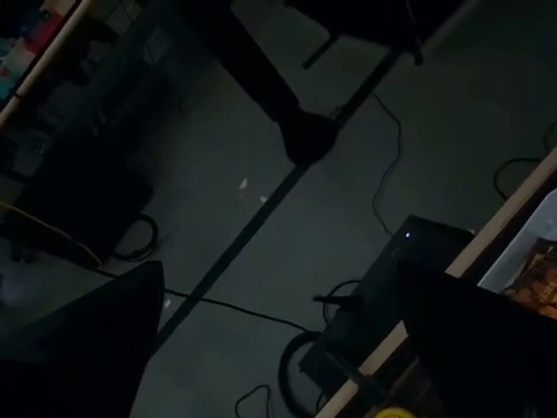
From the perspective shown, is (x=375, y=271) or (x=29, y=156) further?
(x=29, y=156)

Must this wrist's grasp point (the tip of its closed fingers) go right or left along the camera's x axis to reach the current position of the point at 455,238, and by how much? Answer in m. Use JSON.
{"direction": "right", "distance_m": 0.380}

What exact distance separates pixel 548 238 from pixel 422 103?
136.3cm

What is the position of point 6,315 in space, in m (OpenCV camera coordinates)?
(-2.148, 0.840, 2.778)

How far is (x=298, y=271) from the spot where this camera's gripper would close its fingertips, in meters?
1.555

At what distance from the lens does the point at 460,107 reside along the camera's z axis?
5.153ft

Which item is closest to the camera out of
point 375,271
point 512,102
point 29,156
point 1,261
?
point 375,271

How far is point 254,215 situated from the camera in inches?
74.83

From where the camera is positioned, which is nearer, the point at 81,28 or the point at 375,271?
the point at 375,271

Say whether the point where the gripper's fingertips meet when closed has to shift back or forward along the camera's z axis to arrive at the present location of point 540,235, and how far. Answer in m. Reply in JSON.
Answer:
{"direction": "forward", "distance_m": 0.317}

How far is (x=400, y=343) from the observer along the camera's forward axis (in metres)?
0.475

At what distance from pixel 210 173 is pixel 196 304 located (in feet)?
2.516

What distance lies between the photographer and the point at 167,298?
1980mm

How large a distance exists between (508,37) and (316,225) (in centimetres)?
109.0

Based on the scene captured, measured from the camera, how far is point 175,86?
2762mm

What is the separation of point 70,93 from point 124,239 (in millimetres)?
986

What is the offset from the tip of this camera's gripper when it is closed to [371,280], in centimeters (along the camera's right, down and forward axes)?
(21.8, 15.0, 79.9)

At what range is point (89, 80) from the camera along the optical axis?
2230 millimetres

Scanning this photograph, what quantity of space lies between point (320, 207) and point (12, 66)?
1.847m

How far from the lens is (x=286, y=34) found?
2357mm

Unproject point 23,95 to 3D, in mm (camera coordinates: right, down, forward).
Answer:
(-1365, -607, 1906)

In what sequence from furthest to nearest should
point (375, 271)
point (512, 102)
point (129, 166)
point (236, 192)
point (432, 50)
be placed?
point (129, 166)
point (236, 192)
point (432, 50)
point (512, 102)
point (375, 271)

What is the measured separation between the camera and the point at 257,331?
1626 mm

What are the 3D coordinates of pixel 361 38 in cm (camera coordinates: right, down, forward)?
(43.1, -89.0, 200.2)

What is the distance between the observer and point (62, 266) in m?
2.636

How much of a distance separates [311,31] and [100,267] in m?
1.947

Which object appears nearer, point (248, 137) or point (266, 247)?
point (266, 247)
